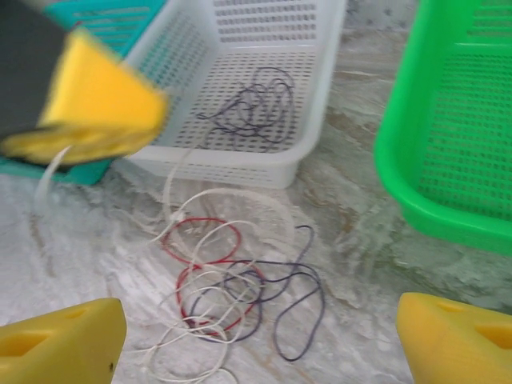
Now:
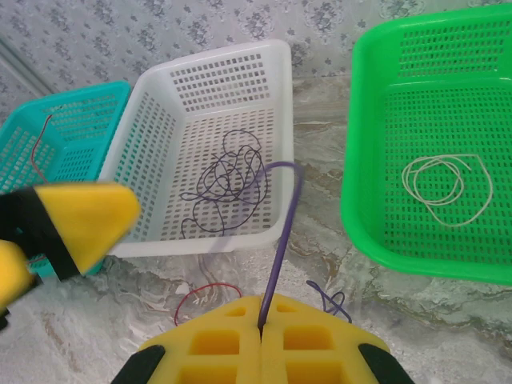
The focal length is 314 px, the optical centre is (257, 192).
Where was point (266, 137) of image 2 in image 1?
[302, 79]
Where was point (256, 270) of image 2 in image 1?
[261, 210]
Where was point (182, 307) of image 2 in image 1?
[173, 234]
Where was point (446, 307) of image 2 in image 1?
[474, 289]
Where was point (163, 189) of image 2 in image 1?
[180, 113]
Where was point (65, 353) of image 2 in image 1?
[43, 256]
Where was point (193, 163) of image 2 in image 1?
[217, 94]
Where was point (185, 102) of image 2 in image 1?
[221, 31]
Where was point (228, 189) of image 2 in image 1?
[249, 123]
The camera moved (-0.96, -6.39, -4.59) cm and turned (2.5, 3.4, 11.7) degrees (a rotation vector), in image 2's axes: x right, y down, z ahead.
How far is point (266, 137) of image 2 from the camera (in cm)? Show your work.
Match in image 1: (302, 79)
Lens distortion: small
Without the rotation = (302, 79) rotated by (-2.5, -3.4, -11.7) degrees = (261, 90)
Parallax in y = 90 - 137 = -47 px
Pixels from centre = 90 - 192 = -102 px
Depth = (focal length · move down - pixels from centre · move ahead) / parallax = (314 · (-6.39) - (-102) · (-4.59)) / (-47) = (-2006.46 - 468.18) / (-47) = -2474.64 / (-47) = 52.7 cm
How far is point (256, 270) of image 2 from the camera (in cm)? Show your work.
Match in image 1: (261, 210)
Lens distortion: small
Without the rotation = (261, 210) rotated by (-2.5, -3.4, -11.7) degrees = (247, 224)
Parallax in y = 224 - 270 = -46 px
Pixels from centre = 224 - 192 = 32 px
Depth = (focal length · move down - pixels from centre · move ahead) / parallax = (314 · (-6.39) - 32 · (-4.59)) / (-46) = (-2006.46 - (-146.88)) / (-46) = -1859.58 / (-46) = 40.4 cm
